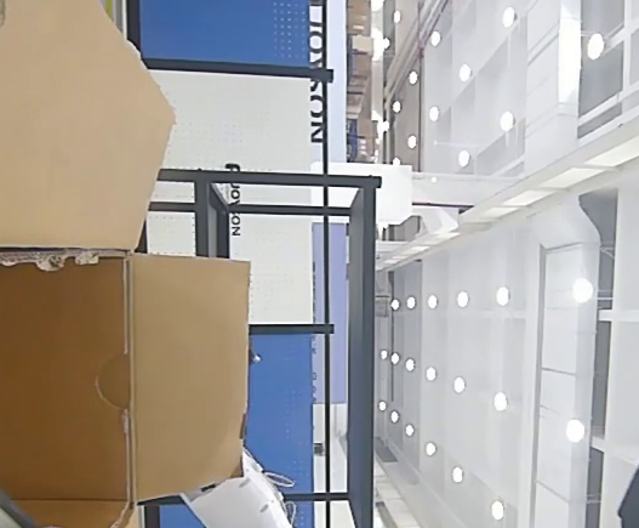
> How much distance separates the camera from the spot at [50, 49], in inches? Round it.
10 inches
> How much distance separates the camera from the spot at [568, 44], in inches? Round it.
230 inches
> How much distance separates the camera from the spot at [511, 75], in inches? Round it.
263 inches
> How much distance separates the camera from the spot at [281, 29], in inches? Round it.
132 inches
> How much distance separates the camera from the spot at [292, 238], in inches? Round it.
133 inches
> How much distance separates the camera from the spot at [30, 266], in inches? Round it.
20 inches
